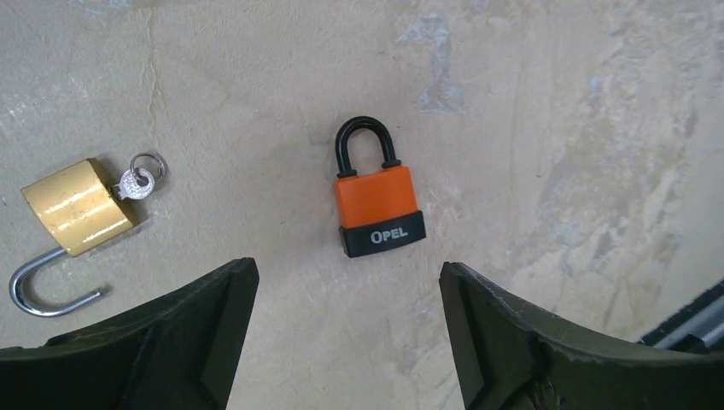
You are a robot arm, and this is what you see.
Query: Is the gripper going to be short of the brass padlock seen at 73,198 even after moving 4.7 cm in the direction it points? Reply YES or NO.
Result: NO
Query: Quick one: lateral offset from the jaws to the brass padlock seen at 73,198?
Result: 12.3 cm left
Query: Approach-axis distance from fingertips to the orange-and-black padlock seen at 381,215, please.
Result: 4.7 cm
Query: Exercise: find the lateral displacement from the fingertips to the orange-and-black padlock seen at 381,215.
Result: 1.5 cm right
